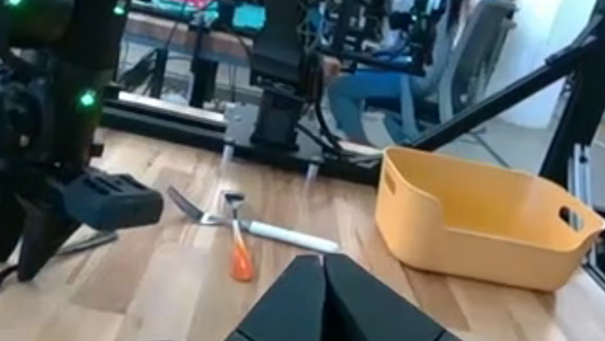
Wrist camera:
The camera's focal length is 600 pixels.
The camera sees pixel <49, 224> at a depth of 0.386 meters.
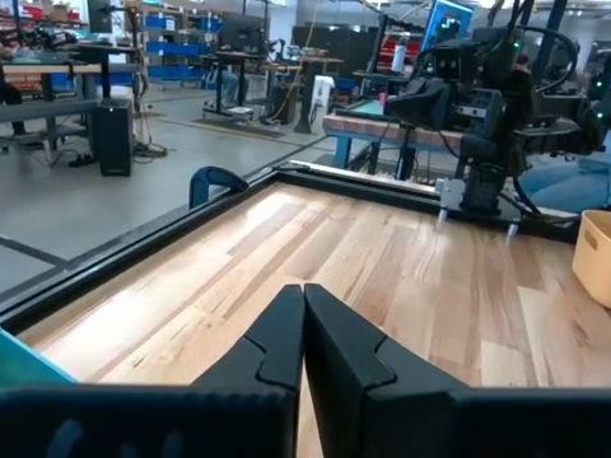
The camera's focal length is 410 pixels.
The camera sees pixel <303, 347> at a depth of 0.082 meters.
